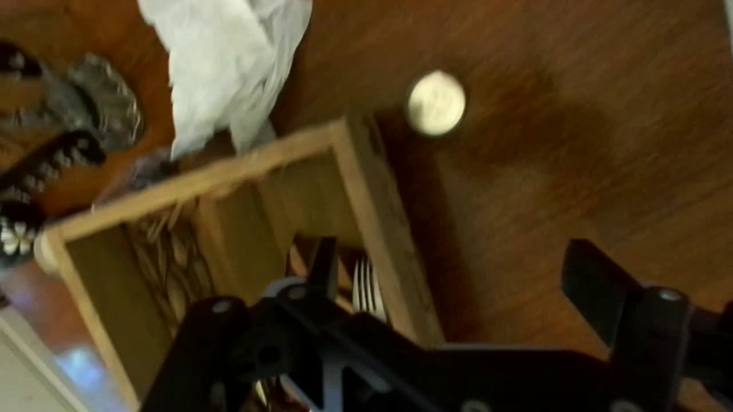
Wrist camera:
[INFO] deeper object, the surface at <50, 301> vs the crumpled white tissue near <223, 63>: surface at <50, 301>
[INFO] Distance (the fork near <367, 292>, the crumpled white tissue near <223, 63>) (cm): 20
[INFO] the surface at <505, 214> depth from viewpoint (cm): 32
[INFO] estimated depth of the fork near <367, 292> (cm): 32
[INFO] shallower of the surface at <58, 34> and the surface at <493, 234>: surface at <493, 234>
